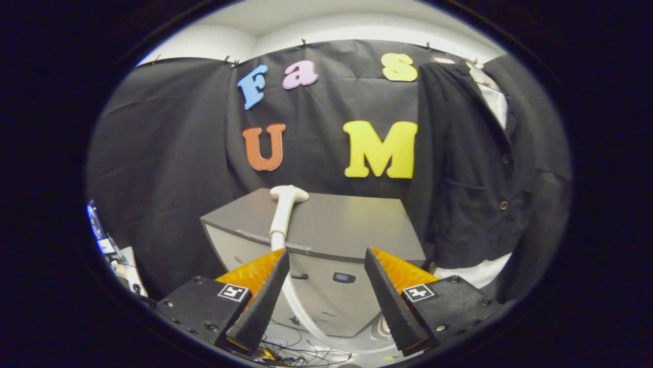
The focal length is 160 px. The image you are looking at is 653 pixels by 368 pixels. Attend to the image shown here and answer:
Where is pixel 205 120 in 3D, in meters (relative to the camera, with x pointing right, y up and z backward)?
(-0.746, 0.452, -0.677)

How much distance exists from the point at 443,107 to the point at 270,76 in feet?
3.092

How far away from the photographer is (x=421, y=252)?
237 millimetres

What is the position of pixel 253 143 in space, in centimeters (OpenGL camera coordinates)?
(-44.4, 27.9, -83.5)

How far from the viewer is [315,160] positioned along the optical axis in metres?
0.815

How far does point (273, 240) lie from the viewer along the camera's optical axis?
260 millimetres

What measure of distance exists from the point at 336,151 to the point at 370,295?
0.694m

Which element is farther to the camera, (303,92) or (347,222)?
(303,92)

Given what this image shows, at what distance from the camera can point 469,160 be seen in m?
0.242

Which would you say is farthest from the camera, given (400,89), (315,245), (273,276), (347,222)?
(400,89)

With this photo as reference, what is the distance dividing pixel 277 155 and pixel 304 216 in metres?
0.556

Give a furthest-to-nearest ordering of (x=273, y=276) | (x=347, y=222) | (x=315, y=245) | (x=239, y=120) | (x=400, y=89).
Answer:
(x=239, y=120), (x=400, y=89), (x=347, y=222), (x=315, y=245), (x=273, y=276)

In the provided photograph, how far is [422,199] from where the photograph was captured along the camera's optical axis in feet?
1.095

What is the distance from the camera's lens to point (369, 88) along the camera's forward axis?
66.4 centimetres

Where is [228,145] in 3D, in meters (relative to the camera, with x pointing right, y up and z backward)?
(-0.629, 0.290, -0.837)

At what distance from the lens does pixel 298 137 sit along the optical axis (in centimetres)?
78.8

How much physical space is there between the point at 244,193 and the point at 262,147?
1.148ft

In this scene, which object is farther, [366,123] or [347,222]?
[366,123]

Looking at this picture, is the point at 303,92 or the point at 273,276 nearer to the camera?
the point at 273,276

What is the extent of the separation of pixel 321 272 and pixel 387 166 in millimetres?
663

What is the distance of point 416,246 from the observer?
25.8 cm

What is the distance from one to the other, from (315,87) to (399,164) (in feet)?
2.048

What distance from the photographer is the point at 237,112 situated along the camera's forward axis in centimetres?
80.6
